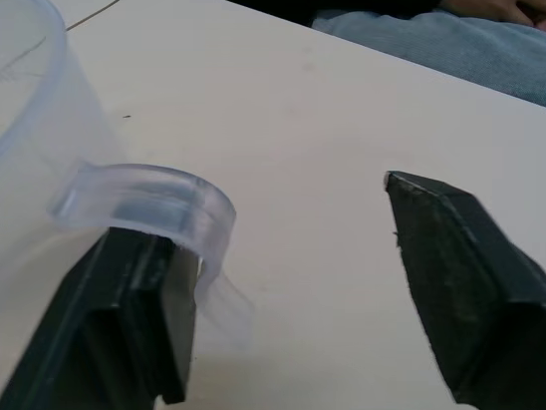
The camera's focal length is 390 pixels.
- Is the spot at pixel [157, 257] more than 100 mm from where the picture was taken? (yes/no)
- no
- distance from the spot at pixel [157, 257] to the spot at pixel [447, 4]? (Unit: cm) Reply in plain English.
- The spot at pixel [157, 257] and the spot at pixel [447, 4] sit about 58 cm from each other.
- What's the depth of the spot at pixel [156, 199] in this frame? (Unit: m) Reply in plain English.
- From the lens, the spot at pixel [156, 199] is about 0.07 m away.
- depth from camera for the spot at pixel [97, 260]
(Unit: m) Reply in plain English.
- The z-distance from the camera to the spot at pixel [97, 260] is 0.06 m.
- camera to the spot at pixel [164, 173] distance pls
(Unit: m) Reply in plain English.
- Relative to the camera, the spot at pixel [164, 173] sits at a depth of 0.08 m.
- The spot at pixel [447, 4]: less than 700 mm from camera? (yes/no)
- yes
